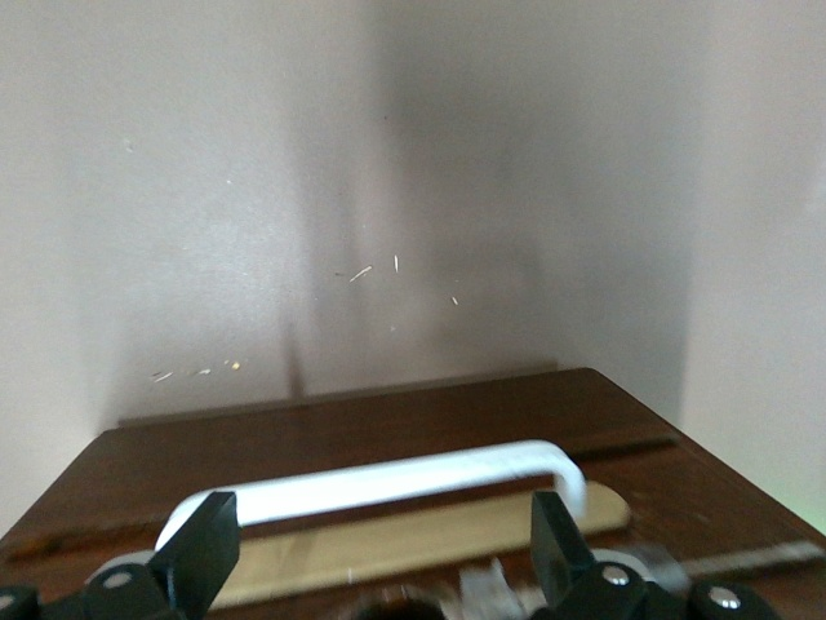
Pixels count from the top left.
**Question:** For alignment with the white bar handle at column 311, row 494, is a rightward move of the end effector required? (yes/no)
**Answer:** No

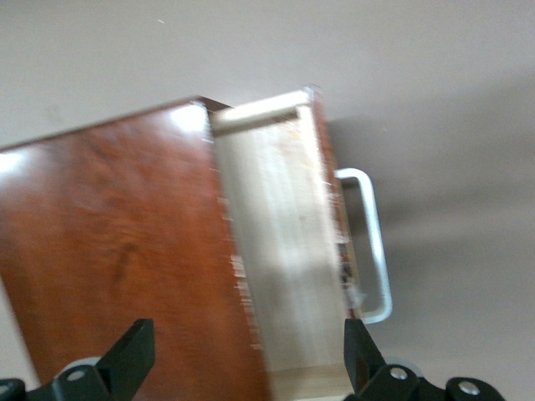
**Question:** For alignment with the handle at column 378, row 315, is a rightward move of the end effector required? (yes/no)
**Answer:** Yes

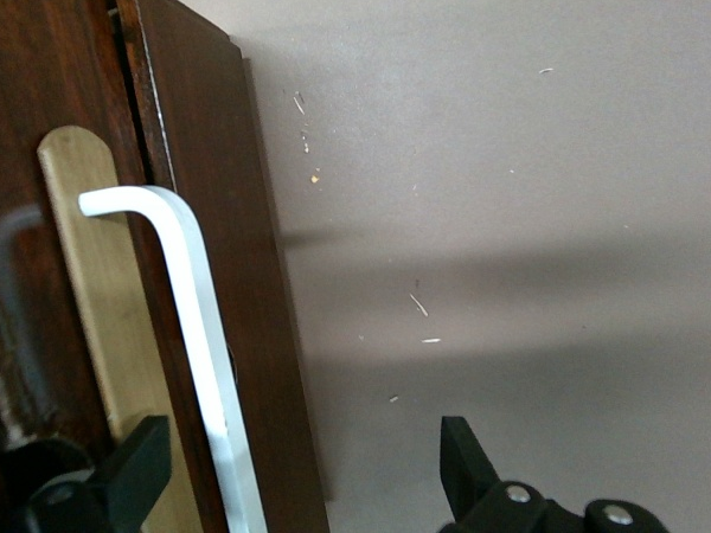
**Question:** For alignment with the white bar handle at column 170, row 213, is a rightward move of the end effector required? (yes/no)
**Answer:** No

